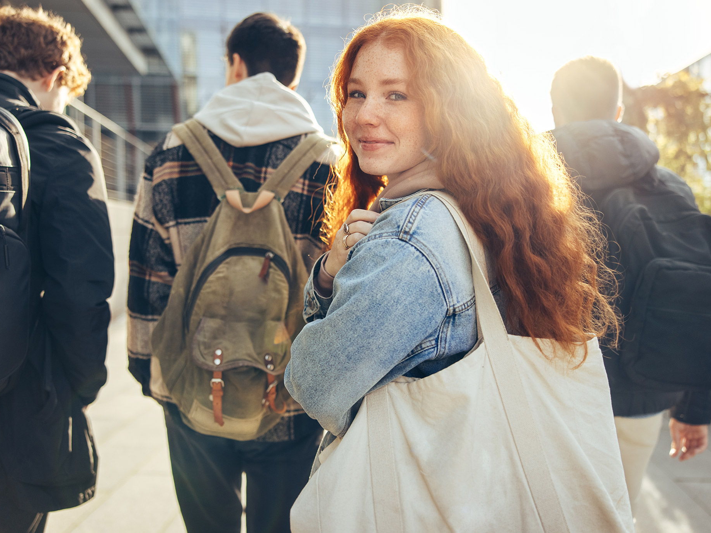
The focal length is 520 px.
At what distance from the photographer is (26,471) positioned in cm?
182

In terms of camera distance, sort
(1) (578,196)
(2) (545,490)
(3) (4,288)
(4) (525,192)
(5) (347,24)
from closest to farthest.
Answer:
1. (2) (545,490)
2. (4) (525,192)
3. (3) (4,288)
4. (1) (578,196)
5. (5) (347,24)

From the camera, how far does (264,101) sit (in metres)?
2.09

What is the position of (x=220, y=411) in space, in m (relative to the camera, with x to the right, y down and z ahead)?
(-0.46, 0.50, 1.77)

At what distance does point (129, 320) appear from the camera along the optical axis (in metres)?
2.13

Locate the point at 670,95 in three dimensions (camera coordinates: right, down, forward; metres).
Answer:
(3.21, -1.74, 5.31)

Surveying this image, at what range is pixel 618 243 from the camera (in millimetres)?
1984

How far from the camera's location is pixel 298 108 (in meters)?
2.10

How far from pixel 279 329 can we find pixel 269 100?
94 centimetres

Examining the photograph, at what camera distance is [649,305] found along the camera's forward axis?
1928mm

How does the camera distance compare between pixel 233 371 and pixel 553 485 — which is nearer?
pixel 553 485

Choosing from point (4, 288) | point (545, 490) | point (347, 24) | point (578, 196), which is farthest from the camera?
point (347, 24)

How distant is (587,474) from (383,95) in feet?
3.22

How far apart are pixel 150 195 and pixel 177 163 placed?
18 centimetres

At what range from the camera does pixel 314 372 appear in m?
1.13

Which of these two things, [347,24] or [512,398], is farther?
[347,24]

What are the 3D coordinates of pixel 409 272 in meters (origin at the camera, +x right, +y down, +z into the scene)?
(0.11, 0.01, 1.05)

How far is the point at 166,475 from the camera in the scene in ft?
11.4

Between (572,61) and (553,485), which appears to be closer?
(553,485)

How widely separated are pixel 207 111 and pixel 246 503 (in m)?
1.58

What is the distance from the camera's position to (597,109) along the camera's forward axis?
7.24ft

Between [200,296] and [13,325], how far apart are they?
0.57 meters

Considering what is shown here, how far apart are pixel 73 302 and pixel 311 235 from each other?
2.96 ft
